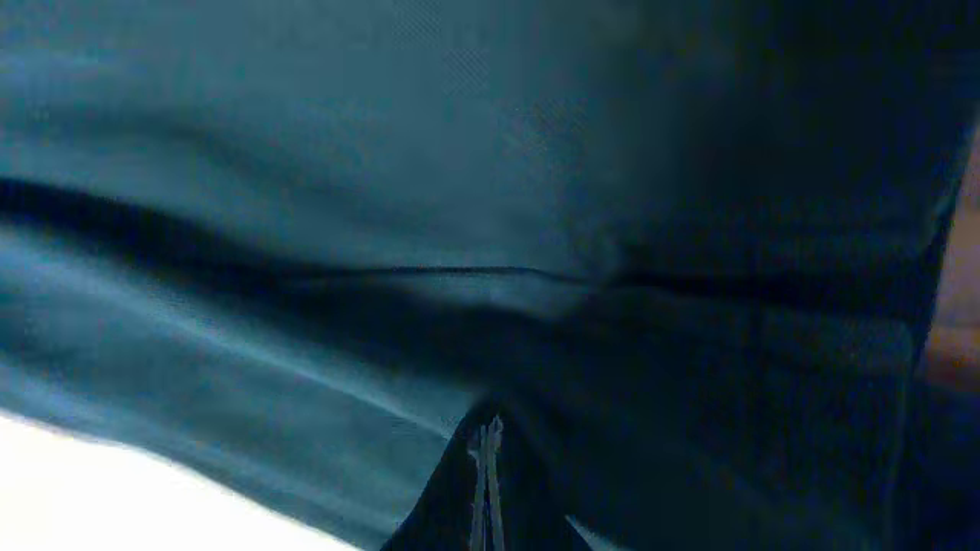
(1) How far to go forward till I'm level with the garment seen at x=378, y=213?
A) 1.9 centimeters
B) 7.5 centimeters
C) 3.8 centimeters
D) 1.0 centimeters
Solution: C) 3.8 centimeters
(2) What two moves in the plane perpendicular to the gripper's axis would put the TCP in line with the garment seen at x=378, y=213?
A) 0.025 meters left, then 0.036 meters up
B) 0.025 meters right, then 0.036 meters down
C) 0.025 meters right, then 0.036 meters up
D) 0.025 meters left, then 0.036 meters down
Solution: A) 0.025 meters left, then 0.036 meters up
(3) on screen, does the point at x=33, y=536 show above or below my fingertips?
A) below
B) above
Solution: A) below
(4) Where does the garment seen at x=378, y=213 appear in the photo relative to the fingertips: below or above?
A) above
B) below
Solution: A) above
